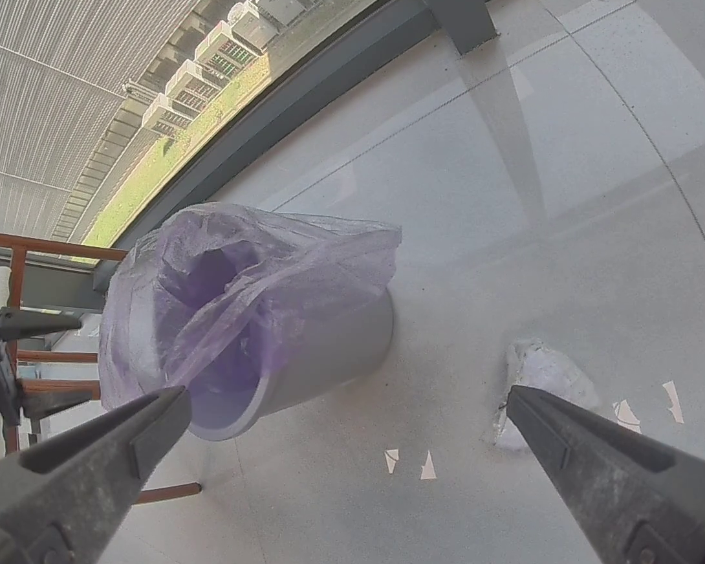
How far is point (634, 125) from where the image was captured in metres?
0.278

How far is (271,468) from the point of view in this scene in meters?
0.553

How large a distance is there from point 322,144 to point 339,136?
37 millimetres

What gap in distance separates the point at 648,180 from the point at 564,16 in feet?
0.818

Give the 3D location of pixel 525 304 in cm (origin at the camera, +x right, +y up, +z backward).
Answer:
(19.2, -2.9, -35.3)

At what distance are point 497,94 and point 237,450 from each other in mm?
739

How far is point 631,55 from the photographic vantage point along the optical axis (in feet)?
0.886

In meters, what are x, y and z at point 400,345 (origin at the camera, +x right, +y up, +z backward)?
(0.062, -0.083, -0.439)

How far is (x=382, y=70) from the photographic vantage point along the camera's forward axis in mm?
481

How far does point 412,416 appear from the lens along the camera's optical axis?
421 millimetres

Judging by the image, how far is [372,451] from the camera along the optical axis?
448 mm

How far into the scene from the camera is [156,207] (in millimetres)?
796

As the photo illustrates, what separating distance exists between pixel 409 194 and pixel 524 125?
0.176 meters

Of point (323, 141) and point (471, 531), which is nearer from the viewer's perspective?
point (471, 531)

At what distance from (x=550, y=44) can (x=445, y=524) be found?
62.8cm

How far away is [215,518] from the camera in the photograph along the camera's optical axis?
63.6cm

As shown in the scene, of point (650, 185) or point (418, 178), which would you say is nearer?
point (650, 185)

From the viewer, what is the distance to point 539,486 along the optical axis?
32.2 centimetres

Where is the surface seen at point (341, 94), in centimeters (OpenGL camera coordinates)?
(-2.0, 32.1, -52.3)

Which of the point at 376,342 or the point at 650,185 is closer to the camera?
the point at 650,185

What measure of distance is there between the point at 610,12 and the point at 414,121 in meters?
0.316
